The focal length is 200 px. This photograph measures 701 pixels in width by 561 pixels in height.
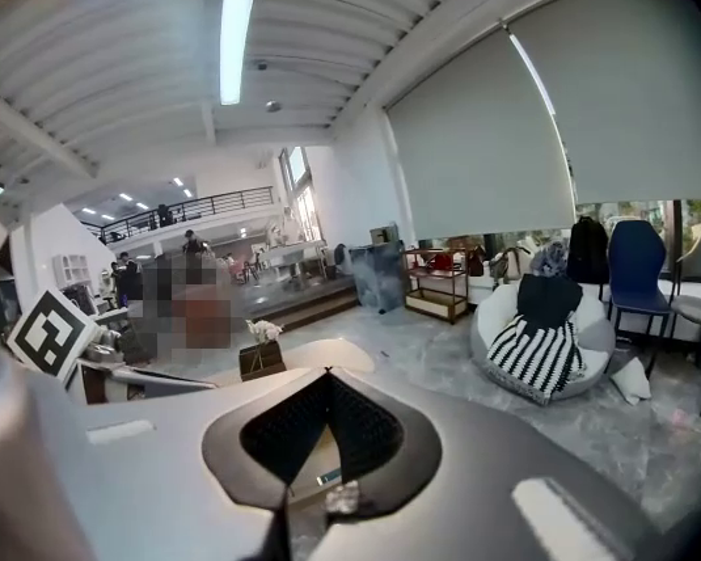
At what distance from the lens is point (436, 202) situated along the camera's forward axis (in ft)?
6.544

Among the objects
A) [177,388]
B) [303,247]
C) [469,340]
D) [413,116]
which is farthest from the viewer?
[303,247]

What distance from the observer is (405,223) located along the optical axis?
7.652ft

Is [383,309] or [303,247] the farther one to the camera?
[303,247]

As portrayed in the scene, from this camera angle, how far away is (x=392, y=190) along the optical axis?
2.263 meters

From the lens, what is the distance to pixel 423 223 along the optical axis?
7.327ft

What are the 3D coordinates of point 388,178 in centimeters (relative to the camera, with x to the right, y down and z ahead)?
(48.4, -123.8, 224.3)

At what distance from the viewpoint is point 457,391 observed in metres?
1.000

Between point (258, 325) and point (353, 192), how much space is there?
8.751 feet

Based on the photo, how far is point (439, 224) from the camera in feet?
6.770

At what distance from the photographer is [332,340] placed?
102.1 centimetres

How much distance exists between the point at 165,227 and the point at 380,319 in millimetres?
7280

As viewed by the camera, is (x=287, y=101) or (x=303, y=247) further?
(x=303, y=247)

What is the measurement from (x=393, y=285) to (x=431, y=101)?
205.9 centimetres

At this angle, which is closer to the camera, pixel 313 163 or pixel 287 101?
pixel 287 101

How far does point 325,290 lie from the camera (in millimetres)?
2982

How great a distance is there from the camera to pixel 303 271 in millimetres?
4092

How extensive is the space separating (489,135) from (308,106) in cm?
224.2

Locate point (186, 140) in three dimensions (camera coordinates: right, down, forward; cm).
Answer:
(-213.7, -185.0, 173.3)

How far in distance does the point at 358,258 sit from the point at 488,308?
150.6cm

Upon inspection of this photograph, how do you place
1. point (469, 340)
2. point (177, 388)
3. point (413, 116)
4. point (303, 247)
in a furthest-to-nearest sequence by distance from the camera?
point (303, 247) → point (413, 116) → point (469, 340) → point (177, 388)

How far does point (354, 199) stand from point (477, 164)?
6.038ft

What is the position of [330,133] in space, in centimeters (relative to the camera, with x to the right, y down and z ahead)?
(-28.1, -243.1, 276.0)
